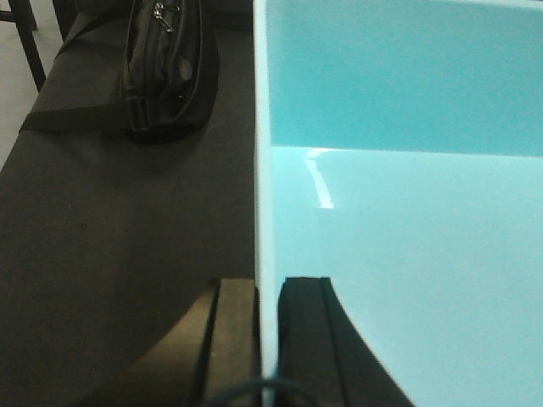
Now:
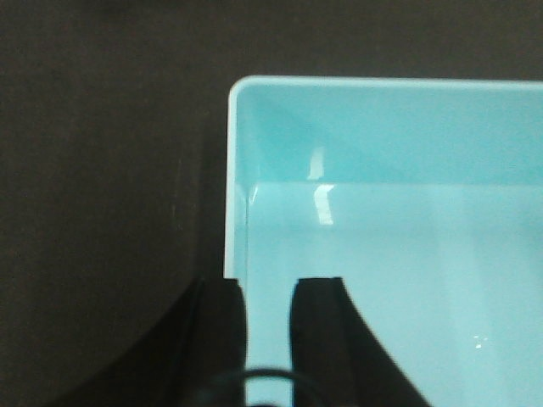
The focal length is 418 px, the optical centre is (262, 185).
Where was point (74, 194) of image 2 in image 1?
[124, 306]
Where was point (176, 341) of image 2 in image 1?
on the gripper
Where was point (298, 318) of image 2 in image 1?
on the gripper
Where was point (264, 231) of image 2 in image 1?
hidden
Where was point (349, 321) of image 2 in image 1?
on the gripper
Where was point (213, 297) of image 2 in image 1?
on the gripper
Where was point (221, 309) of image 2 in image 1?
on the gripper
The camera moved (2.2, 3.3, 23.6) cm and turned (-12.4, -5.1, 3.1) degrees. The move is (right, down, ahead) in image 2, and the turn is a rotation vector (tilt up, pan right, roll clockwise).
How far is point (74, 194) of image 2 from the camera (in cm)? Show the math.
In image 1: (124, 306)
Lens distortion: small
Corrected for the turn = (124, 306) rotated by (12.4, 5.1, -3.1) degrees = (173, 216)
Shift in x = 173 - 74 = 99 px
Pixels from centre = 173 - 262 = -89 px
Depth = (focal length * move right - pixels from centre * move ahead) / shift = (418 * 2.2 - (-89) * 23.6) / 99 = (919.6 - (-2100.4)) / 99 = 3020 / 99 = 30.5 cm
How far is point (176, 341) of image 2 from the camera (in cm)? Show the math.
In image 1: it moves with the camera, so can't triangulate
Depth ~ 8.0 cm
